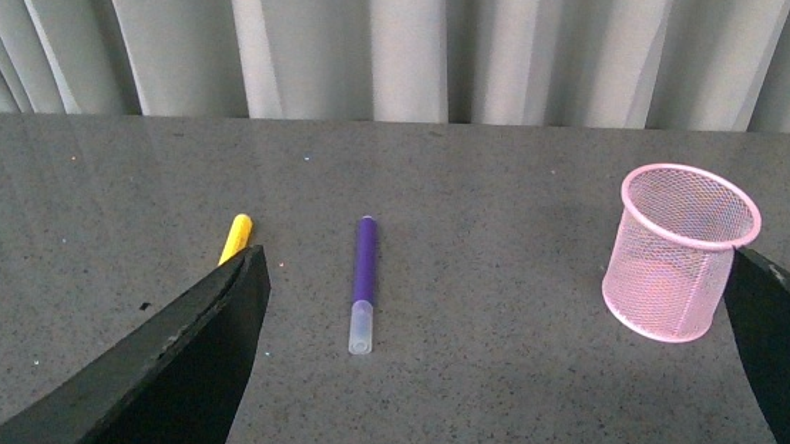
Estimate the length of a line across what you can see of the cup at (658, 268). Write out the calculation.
Real size ≈ 12.5 cm
Opposite edges: (629, 326), (708, 172)
Size in the image = √((708 - 629)² + (326 - 172)²) = 173 px
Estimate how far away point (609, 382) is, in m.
0.371
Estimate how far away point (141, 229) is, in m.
0.486
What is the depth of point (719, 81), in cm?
65.0
